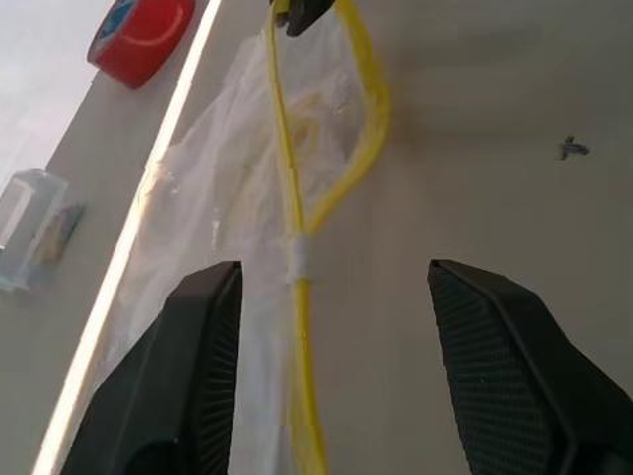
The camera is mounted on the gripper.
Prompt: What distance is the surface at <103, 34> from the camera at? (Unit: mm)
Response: About 492 millimeters from the camera.

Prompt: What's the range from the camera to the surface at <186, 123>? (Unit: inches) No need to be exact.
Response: It's about 14 inches away.

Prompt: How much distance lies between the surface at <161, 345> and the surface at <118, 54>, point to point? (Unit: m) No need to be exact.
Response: Around 0.46 meters, point to point.

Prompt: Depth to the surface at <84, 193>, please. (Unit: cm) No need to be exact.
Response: The surface at <84, 193> sits about 46 centimeters away.

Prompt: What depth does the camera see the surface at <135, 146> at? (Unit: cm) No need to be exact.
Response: 42 centimeters.

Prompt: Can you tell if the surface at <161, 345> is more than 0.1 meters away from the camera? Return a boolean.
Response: False

